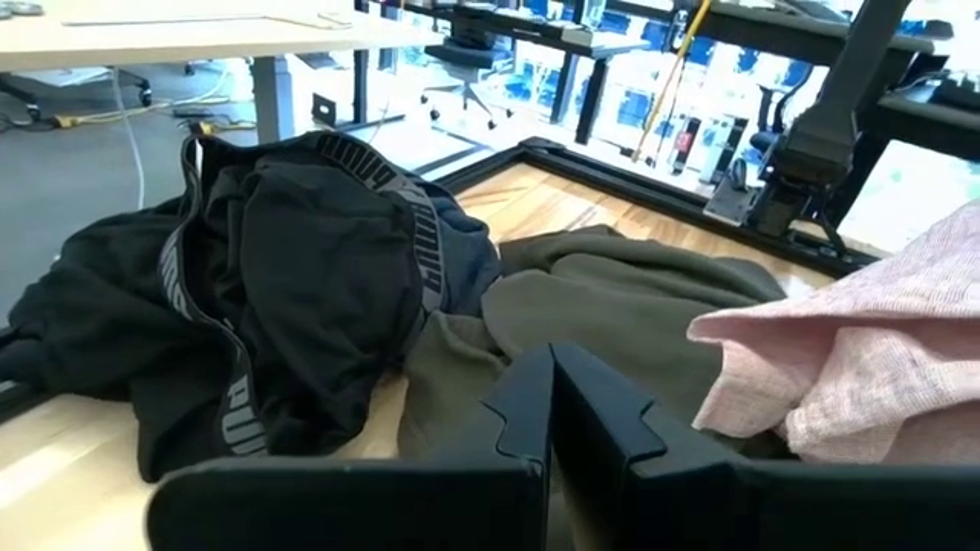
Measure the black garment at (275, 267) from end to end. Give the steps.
Physical span: about 25.2 cm
Edge pixels: (138, 418), (379, 155)
Apparent span = sqrt((379 - 138)^2 + (418 - 155)^2) = 357 px
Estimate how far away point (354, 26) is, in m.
1.288
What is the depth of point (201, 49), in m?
0.882
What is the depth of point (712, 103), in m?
3.270
